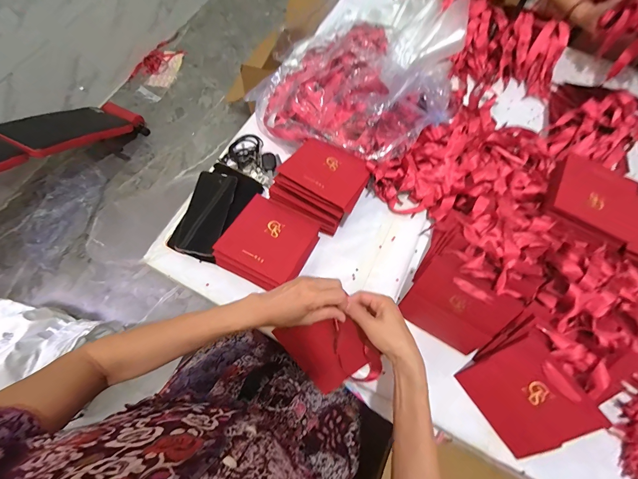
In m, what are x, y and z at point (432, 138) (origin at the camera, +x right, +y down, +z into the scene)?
(0.227, -0.202, 0.574)

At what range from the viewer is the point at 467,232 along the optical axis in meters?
0.454

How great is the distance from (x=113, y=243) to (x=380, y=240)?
1.943 feet

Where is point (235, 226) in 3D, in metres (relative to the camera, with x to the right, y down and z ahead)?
(-0.150, -0.024, 0.517)

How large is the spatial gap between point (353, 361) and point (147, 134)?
172.0 cm

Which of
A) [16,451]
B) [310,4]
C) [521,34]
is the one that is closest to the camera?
[16,451]

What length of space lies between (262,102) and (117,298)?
4.040 feet

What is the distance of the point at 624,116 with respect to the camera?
22.31 inches

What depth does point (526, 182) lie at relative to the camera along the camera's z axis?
1.832 feet

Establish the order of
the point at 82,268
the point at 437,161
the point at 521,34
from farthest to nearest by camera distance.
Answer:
the point at 82,268 → the point at 521,34 → the point at 437,161

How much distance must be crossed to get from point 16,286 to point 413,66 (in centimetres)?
188.9

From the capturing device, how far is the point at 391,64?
0.586 meters

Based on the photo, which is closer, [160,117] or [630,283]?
[630,283]

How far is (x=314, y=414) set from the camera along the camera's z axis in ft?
1.550

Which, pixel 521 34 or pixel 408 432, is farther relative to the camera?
pixel 521 34

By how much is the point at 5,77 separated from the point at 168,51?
780 mm

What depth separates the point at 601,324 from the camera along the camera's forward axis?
0.424 metres

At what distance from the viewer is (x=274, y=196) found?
53.6 centimetres

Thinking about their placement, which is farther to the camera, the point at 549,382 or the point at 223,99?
the point at 223,99

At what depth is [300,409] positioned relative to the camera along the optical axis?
0.453 meters

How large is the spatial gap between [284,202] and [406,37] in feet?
1.394

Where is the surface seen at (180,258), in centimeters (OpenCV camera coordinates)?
(-26.4, 3.5, 54.6)

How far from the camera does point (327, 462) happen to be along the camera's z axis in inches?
17.11
